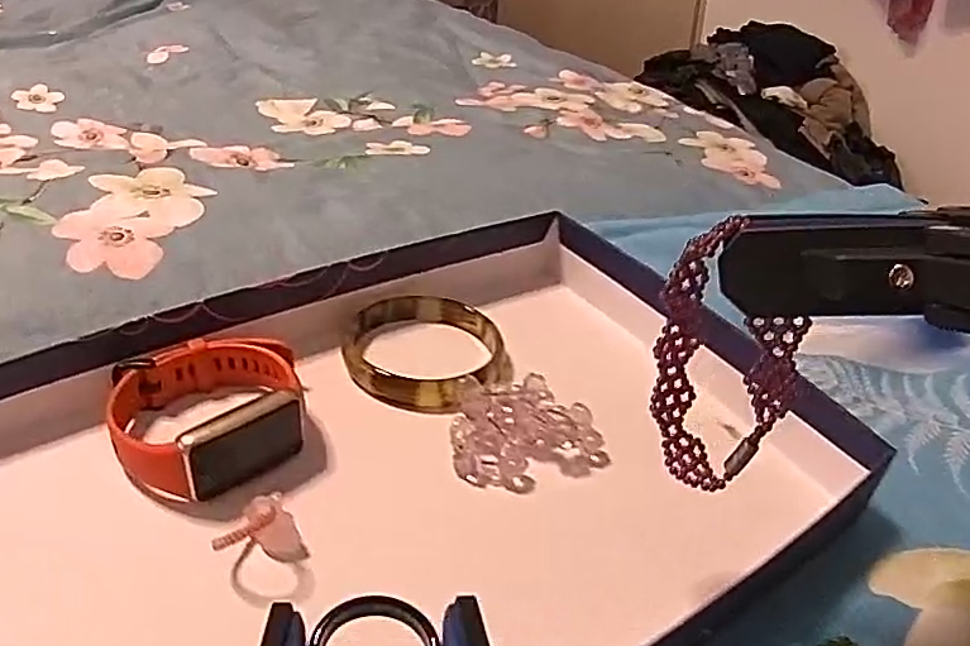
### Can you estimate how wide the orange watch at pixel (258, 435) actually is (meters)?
That'd be about 0.062 meters.

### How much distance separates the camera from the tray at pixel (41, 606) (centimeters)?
It's 20.7 centimeters away.

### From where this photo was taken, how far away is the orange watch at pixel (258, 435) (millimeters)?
238 millimeters, roughly.

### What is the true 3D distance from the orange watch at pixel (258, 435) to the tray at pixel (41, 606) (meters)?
Straight line: 0.084 meters.

